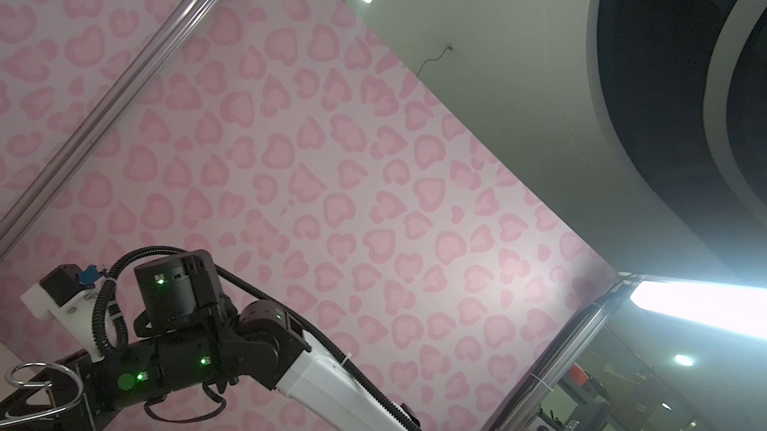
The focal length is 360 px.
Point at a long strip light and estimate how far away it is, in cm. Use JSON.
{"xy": [703, 304], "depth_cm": 57.5}
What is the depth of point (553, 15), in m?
1.702
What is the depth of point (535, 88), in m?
2.111
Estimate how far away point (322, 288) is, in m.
0.778
